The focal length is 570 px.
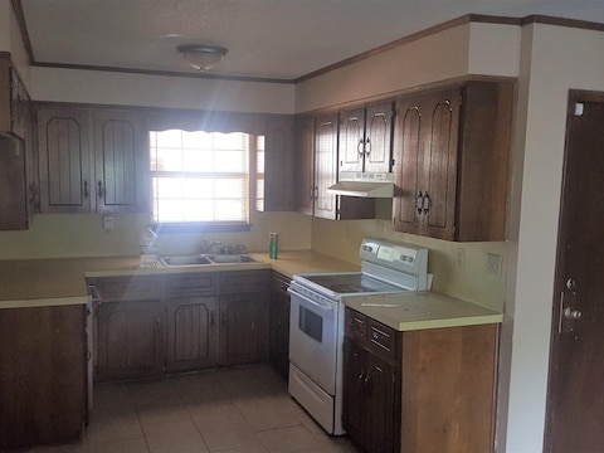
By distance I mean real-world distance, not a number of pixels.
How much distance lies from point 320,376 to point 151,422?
3.64 ft

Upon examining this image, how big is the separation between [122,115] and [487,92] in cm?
270

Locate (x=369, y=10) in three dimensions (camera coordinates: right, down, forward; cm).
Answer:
(32, -102, 268)

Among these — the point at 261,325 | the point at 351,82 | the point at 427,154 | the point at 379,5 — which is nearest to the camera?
the point at 379,5

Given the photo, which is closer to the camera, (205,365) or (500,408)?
(500,408)

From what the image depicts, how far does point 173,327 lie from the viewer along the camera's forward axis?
167 inches

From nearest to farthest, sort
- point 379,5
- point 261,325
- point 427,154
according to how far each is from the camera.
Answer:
point 379,5
point 427,154
point 261,325

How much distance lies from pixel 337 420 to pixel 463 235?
1.35 meters

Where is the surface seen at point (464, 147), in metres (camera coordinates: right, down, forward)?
(0.80, -0.39, 2.84)

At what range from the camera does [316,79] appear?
434cm

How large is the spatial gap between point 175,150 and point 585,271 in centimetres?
314

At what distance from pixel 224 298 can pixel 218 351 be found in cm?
43

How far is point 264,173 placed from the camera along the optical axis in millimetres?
4761

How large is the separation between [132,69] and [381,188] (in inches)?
85.1

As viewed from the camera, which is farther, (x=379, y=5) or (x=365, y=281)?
(x=365, y=281)

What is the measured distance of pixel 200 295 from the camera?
4.28 metres

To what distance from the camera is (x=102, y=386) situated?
4.07 metres

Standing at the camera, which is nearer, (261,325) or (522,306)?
(522,306)

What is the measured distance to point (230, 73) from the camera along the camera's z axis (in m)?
4.38

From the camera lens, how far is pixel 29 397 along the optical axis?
3135 millimetres

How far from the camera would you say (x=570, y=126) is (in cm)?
287

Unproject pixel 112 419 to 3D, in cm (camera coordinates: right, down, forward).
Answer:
(-121, 123, 358)

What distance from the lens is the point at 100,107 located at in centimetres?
420
